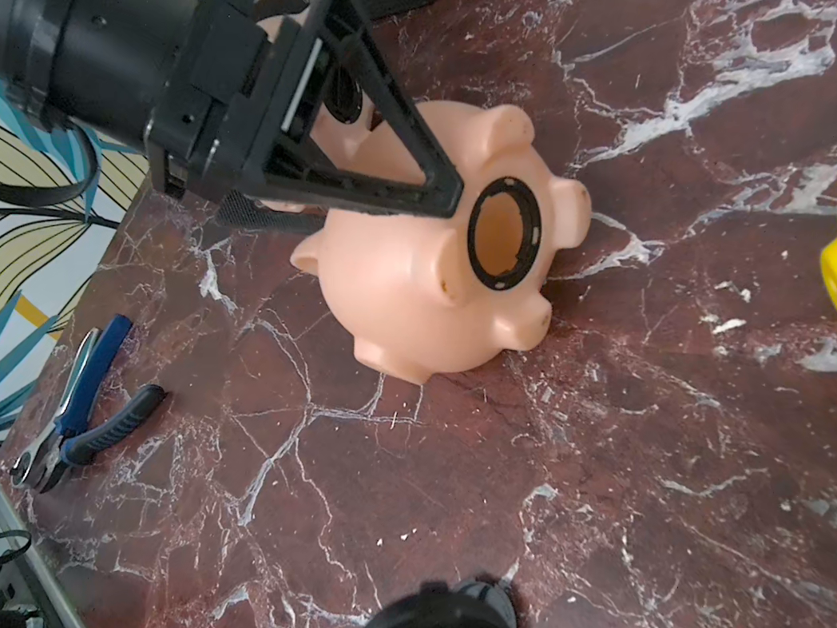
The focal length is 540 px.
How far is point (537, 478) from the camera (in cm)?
24.9
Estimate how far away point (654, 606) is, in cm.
20.8
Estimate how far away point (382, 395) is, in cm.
31.5
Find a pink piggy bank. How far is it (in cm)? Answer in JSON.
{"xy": [433, 286], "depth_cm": 21.2}
